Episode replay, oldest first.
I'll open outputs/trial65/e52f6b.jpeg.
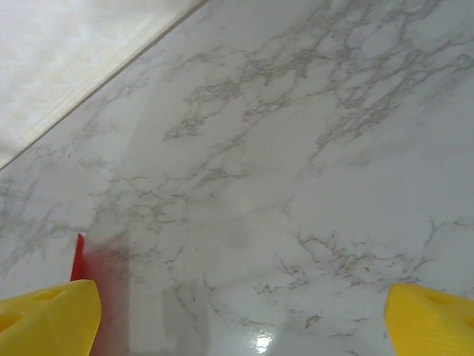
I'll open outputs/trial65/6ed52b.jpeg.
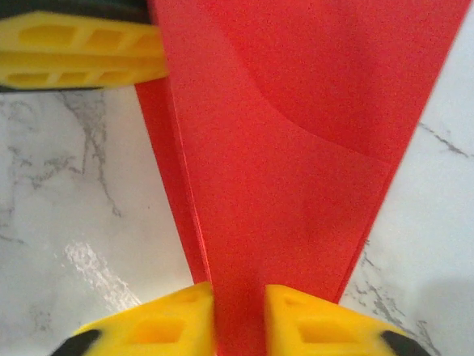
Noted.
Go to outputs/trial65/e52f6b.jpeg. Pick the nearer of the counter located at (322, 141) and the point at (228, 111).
Measured from the camera, the closer of the counter located at (322, 141) and the point at (228, 111) is the counter located at (322, 141).
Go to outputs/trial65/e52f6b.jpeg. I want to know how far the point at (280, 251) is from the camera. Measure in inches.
The estimated depth of the point at (280, 251) from the camera is 10.1in.
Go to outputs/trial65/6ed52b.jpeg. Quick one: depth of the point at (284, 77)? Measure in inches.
The distance from the camera to the point at (284, 77) comes out to 4.1in.
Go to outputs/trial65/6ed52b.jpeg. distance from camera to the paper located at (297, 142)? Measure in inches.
The paper located at (297, 142) sits 4.0in from the camera.
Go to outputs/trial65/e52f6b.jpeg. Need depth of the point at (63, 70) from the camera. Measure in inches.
The distance from the camera to the point at (63, 70) comes out to 19.3in.
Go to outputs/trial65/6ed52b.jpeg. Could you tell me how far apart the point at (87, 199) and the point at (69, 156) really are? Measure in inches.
The point at (69, 156) lies at a distance from the point at (87, 199) of about 0.7in.
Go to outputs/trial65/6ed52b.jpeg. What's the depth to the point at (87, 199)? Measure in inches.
The point at (87, 199) lies at roughly 4.4in from the camera.
